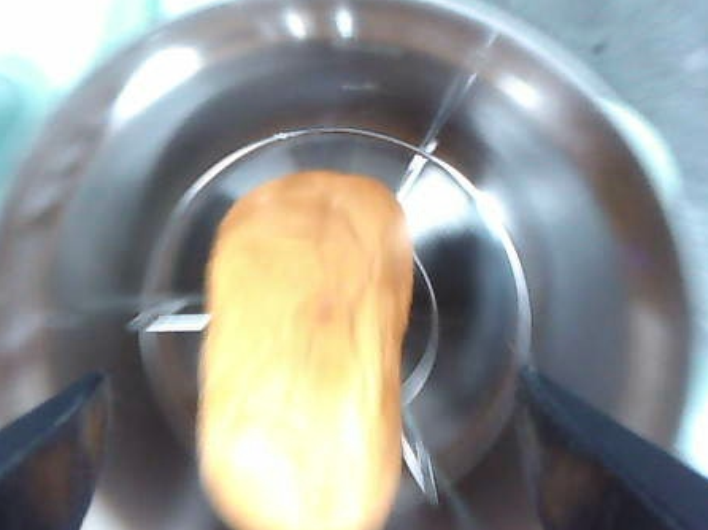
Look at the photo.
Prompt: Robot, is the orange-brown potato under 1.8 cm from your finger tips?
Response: no

